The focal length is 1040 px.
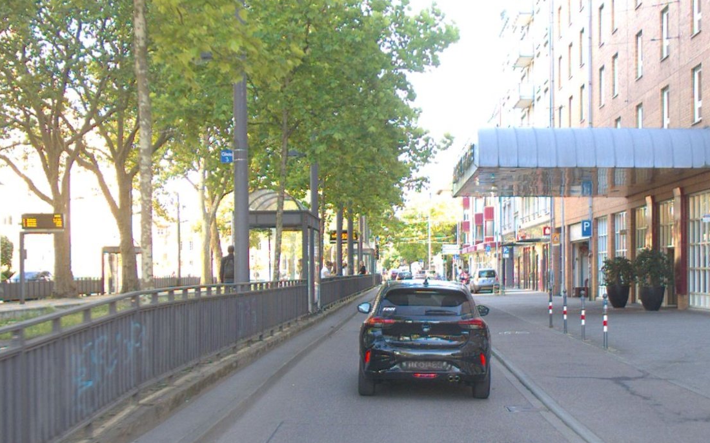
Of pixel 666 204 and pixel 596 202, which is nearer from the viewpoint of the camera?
pixel 666 204

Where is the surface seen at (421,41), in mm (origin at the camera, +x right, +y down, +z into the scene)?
(1452, -3695, 22628)

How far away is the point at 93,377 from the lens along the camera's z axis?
7.96 metres

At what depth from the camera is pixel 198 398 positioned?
1117cm

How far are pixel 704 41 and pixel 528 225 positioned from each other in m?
41.6

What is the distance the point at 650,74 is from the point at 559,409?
3025cm

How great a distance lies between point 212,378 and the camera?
1190 cm

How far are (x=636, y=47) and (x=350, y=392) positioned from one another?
3218 centimetres

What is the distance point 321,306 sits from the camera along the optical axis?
29.3 m

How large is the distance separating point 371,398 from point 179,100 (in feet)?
37.4

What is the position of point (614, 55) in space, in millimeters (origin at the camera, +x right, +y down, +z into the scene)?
(11618, -7100, 46515)

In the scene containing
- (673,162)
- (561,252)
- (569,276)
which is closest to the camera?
(673,162)

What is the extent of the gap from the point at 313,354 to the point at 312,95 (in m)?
5.96

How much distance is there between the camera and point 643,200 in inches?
1615

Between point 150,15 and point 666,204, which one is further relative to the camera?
point 666,204

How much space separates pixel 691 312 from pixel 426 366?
2124cm

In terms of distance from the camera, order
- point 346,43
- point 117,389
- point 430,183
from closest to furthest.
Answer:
1. point 117,389
2. point 346,43
3. point 430,183

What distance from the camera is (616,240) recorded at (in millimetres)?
46656

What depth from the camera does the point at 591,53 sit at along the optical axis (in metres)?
51.2

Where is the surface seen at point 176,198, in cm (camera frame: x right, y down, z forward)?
(-1144, -137, 6808)

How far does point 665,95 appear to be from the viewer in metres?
38.3

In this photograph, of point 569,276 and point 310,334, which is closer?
point 310,334

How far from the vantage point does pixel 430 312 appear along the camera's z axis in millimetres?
12444
